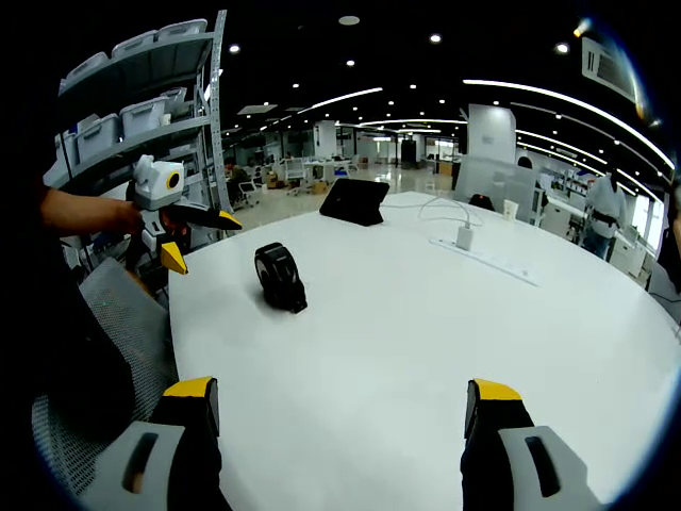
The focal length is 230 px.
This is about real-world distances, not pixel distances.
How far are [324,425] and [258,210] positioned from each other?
376.7 cm

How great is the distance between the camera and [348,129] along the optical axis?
466.9 centimetres

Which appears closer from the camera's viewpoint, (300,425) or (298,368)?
(300,425)

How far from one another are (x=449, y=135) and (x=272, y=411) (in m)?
6.05

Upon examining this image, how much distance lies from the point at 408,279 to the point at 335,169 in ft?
15.74

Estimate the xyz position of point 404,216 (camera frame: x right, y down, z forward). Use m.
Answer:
(0.206, -0.183, 0.713)

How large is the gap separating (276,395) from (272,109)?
19.268 feet

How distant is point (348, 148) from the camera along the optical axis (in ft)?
15.89

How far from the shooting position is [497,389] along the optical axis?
3.19 inches

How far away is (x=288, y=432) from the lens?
166mm

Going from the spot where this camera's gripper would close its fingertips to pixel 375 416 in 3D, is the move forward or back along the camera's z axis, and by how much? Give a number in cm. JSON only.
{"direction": "forward", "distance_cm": 5.5}

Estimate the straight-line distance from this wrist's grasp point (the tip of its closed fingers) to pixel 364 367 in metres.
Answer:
0.12

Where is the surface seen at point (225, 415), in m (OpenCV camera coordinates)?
(-0.120, 0.147, 0.174)

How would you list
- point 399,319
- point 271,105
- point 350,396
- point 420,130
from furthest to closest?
point 420,130
point 271,105
point 399,319
point 350,396

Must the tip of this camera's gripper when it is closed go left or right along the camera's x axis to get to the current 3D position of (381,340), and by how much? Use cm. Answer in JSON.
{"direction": "right", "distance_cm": 4.4}

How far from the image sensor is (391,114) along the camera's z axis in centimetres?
446.1

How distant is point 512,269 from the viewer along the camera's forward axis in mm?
398

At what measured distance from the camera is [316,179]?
4457 mm

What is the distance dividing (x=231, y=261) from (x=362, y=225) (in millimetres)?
370

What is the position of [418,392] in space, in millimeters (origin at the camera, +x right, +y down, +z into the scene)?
(78, 124, 200)

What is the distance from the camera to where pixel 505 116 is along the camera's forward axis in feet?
9.90

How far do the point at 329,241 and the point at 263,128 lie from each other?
5733 millimetres

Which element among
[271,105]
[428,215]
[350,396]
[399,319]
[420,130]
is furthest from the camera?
[420,130]

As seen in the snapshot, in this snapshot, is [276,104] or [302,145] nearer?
[276,104]

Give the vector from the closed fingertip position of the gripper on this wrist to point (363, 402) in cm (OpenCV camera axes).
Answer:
(1.6, 6.7, 7.0)

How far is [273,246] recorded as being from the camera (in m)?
0.32

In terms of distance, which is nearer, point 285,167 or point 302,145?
point 285,167
